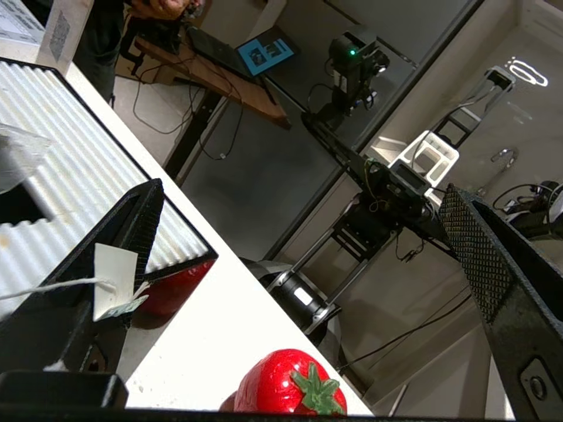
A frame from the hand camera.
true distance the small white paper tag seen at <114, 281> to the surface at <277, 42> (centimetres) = 139.7
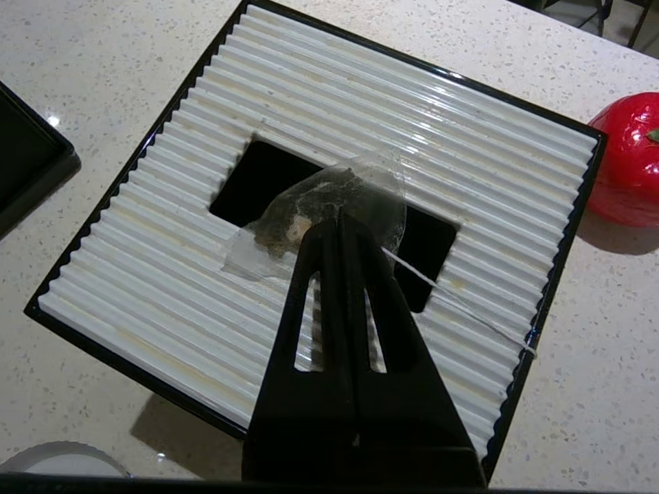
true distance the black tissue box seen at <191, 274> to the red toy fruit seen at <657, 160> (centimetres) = 25.8
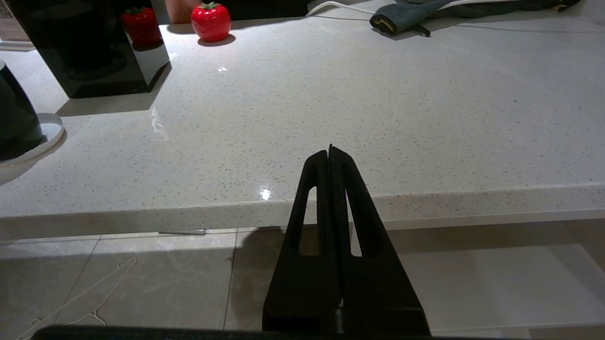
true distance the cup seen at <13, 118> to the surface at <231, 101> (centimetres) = 25.5
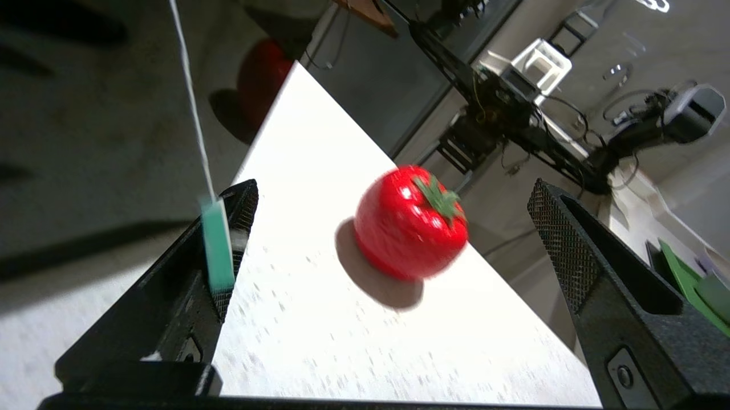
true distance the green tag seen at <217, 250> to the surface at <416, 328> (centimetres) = 18.2
